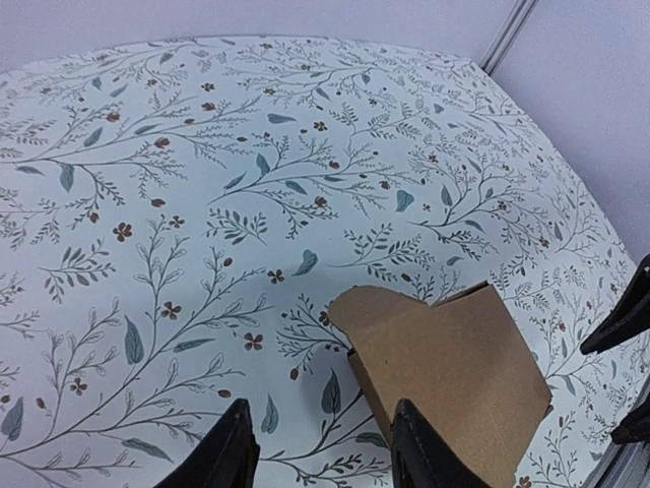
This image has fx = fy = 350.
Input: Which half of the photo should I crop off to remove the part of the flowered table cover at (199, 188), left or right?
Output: left
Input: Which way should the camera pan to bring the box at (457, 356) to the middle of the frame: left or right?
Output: right
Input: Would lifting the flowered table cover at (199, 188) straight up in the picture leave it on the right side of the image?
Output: no
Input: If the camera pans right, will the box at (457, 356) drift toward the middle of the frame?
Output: yes
